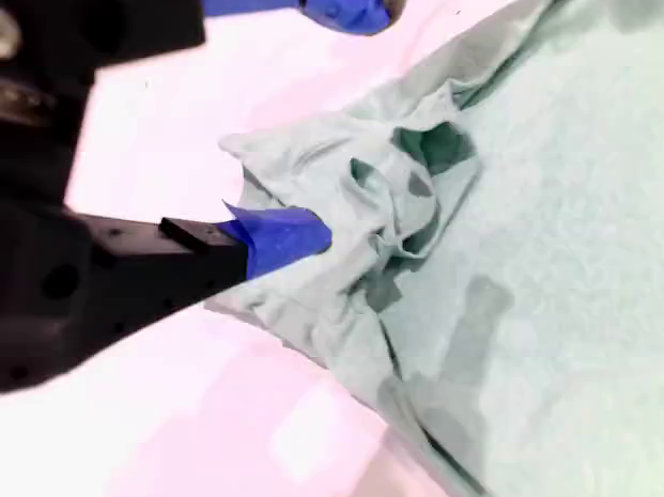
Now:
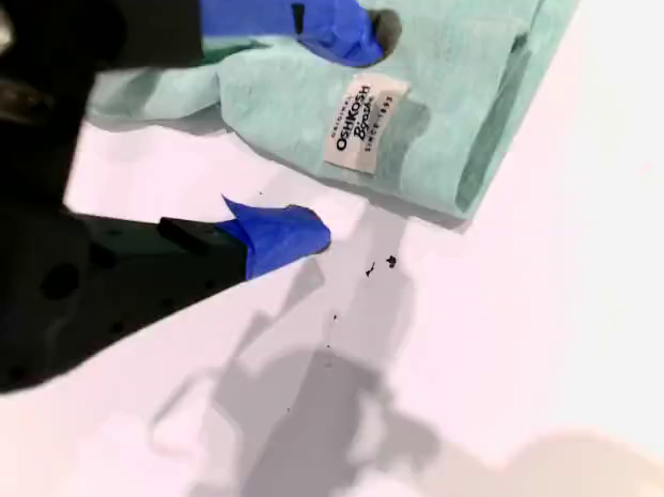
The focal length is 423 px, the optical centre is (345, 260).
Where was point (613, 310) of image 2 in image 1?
out of view
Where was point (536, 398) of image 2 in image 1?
out of view
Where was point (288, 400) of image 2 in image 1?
out of view
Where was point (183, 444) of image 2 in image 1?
out of view
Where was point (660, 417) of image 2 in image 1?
out of view
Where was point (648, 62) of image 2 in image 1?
out of view
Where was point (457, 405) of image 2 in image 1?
out of view
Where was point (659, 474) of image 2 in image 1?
out of view
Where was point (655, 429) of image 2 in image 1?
out of view
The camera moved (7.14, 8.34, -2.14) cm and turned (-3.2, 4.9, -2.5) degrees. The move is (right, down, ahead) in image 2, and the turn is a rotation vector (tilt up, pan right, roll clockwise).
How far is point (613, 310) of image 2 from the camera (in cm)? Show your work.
Match in image 1: out of view, so can't triangulate
Depth by eye ≈ 7.8 cm
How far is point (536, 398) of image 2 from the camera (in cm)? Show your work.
Match in image 1: out of view, so can't triangulate
Depth by eye ≈ 8.2 cm
